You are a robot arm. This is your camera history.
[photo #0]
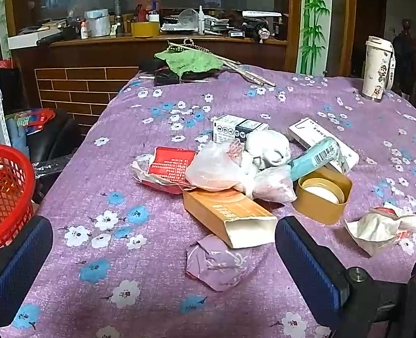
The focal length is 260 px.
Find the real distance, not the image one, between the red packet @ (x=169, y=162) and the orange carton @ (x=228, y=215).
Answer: approx. 5.2 inches
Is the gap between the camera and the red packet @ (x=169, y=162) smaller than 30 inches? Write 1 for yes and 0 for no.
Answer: 1
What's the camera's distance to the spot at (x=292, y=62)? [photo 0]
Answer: approx. 37.1 inches
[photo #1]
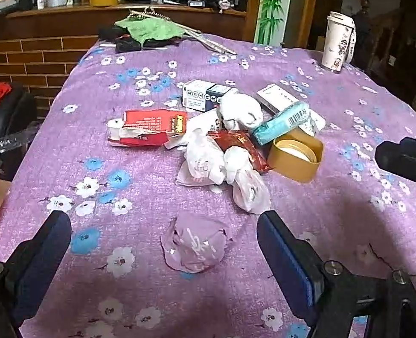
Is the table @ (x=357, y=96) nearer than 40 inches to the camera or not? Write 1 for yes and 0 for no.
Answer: 1
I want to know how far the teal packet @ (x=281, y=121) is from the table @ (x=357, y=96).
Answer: approx. 17.2 inches
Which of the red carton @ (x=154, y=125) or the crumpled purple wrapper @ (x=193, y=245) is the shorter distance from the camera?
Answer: the crumpled purple wrapper
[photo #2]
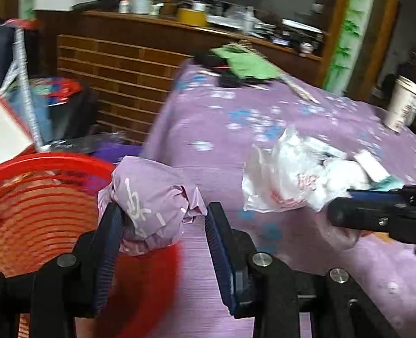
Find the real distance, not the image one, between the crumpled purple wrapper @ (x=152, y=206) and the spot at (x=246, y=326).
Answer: approx. 6.1 inches
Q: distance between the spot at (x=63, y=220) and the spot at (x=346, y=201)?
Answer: approx. 10.9 inches
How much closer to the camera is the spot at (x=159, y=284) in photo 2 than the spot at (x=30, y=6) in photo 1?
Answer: 20.1 inches
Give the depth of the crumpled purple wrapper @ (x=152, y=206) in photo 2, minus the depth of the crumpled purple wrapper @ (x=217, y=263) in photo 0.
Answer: -3.2 inches
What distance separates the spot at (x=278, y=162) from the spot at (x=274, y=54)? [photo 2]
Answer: approx. 34.5 inches
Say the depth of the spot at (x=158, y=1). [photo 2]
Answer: approx. 34.9 inches
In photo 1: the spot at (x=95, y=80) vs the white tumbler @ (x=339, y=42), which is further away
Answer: the white tumbler @ (x=339, y=42)
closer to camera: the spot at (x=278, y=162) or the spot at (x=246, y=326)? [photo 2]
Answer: the spot at (x=278, y=162)
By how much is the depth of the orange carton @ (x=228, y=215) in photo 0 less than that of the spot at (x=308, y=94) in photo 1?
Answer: 13.0 inches
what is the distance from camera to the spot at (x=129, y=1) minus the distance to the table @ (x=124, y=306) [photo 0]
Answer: approx. 28.9 inches
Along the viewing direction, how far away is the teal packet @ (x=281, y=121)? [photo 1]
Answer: approx. 11.7 inches
